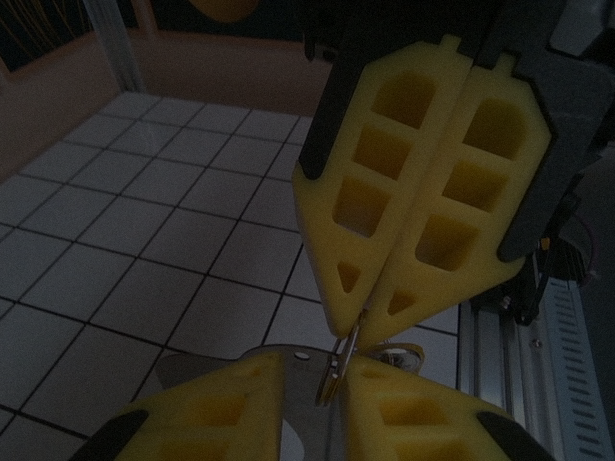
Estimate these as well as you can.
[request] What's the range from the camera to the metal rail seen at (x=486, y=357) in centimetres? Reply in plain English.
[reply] The camera is 38.9 cm from the metal rail seen at (x=486, y=357).
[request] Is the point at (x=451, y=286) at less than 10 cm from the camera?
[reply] yes
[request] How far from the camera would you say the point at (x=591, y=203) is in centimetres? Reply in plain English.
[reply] It's 54.4 cm away.
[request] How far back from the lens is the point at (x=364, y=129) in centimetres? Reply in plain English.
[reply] Roughly 8.0 cm from the viewpoint.
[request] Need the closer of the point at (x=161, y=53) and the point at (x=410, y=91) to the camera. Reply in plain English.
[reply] The point at (x=410, y=91) is the nearer one.
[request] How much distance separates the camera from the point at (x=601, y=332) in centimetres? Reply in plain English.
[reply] Somewhere near 40.6 cm.
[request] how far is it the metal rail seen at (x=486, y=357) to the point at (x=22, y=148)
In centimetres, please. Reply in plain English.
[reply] I get 79.2 cm.
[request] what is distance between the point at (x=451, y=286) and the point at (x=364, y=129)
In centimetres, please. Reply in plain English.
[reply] roughly 3.8 cm
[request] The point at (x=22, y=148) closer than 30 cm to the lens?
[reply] no
